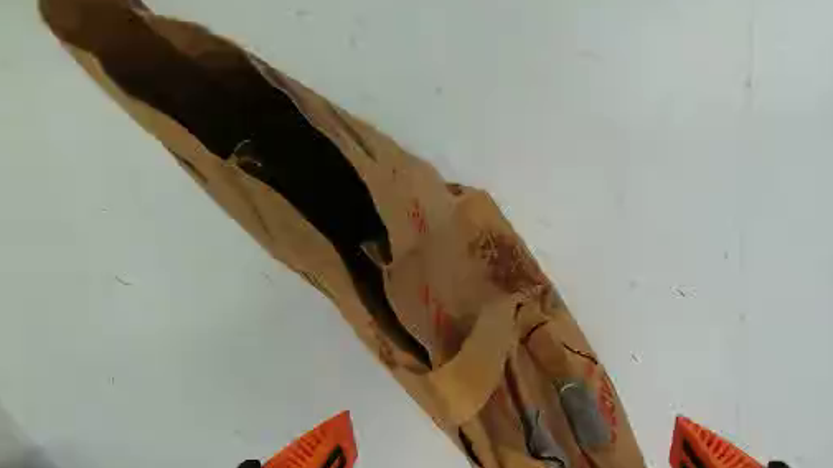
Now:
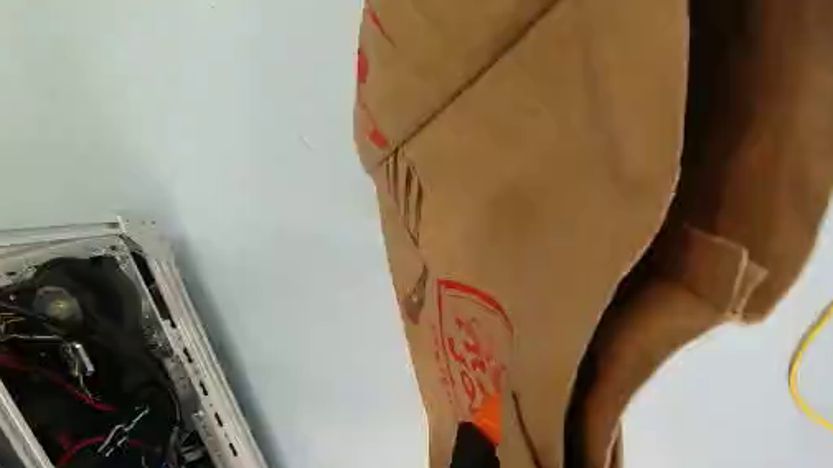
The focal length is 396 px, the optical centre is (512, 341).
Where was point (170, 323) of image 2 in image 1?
out of view
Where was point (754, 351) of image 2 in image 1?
[804, 330]
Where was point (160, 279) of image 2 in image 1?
out of view
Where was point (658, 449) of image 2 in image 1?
out of view
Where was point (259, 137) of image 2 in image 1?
[65, 296]
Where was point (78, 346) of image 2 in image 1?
out of view
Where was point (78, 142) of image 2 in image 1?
out of view
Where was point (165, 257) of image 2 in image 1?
out of view
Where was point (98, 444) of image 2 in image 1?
out of view
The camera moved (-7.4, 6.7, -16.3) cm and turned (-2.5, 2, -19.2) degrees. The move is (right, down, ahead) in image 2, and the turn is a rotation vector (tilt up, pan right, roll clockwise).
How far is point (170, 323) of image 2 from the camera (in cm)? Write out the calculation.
In image 1: out of view, so can't triangulate
Estimated depth ~ 51.6 cm
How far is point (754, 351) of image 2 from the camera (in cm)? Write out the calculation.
In image 1: (804, 330)
Lens distortion: small
Corrected for the turn = (804, 330) rotated by (2.5, -2, 19.2) degrees = (773, 405)
Shift in y = 405 - 351 = 54 px
Pixels from centre = 405 - 341 = 64 px
Depth = (focal length * move down - pixels from centre * move ahead) / shift = (396 * 6.7 - 64 * (-16.3)) / 54 = (2653.2 - (-1043.2)) / 54 = 3696.4 / 54 = 68.5 cm
